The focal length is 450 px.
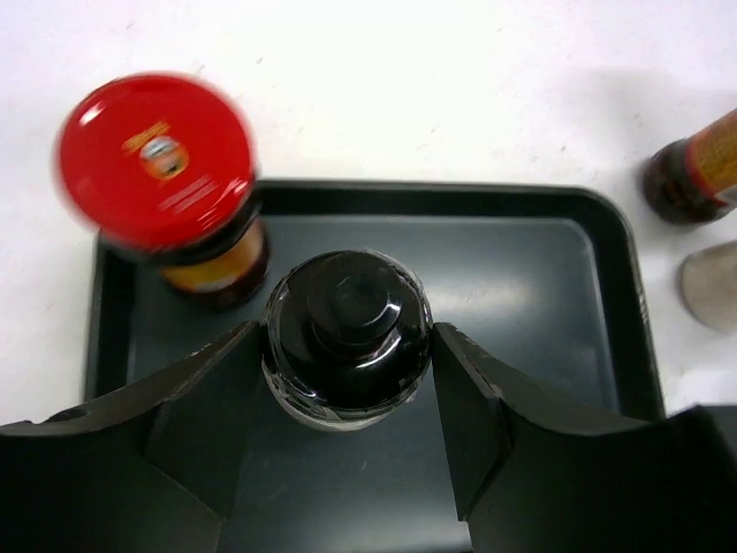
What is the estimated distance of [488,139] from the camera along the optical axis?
0.334m

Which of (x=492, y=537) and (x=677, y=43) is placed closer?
(x=492, y=537)

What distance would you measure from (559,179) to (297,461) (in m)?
0.271

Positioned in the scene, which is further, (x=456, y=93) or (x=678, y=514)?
(x=456, y=93)

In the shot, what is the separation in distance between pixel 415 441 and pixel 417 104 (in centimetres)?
23.7

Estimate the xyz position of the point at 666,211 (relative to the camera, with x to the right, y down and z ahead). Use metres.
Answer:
(0.227, -0.053, 0.329)

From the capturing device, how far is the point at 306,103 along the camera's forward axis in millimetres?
318

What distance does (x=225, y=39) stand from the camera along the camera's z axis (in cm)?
32.0

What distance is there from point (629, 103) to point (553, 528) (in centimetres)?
40.0

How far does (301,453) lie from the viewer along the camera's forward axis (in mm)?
266

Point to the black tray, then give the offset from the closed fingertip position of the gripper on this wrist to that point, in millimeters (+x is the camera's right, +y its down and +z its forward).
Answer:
(553, 204), offset (141, -72, 164)

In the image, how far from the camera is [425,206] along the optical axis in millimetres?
303

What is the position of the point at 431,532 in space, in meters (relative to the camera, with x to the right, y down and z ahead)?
(0.043, 0.149, 0.266)

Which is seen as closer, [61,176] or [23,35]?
[61,176]

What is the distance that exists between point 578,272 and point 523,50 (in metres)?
0.185

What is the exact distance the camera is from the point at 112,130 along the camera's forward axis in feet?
0.504

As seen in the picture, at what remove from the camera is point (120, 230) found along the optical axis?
0.149 meters

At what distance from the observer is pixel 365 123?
0.321 m
